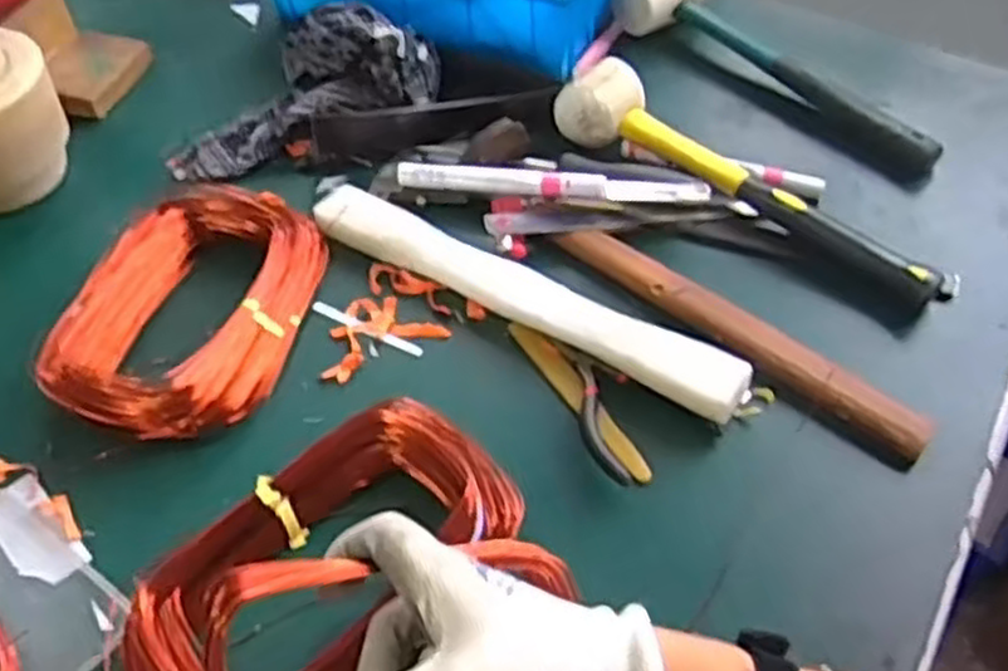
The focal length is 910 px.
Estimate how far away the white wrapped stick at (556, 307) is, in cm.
55.4
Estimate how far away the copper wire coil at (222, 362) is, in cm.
54.9
